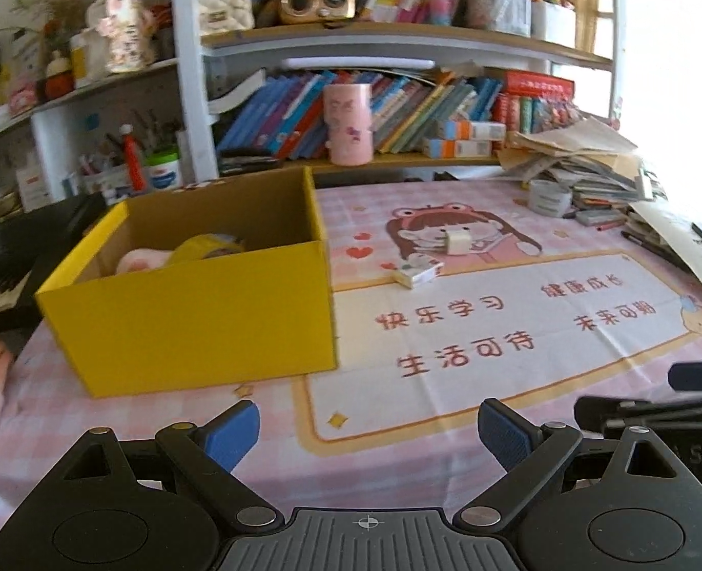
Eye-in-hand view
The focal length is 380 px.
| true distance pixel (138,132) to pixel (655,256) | 110.3 centimetres |
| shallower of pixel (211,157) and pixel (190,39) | pixel (190,39) |
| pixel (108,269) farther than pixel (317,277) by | 8.8 centimetres |
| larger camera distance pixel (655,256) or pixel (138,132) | pixel (138,132) |
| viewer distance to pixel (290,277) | 25.4 centimetres |
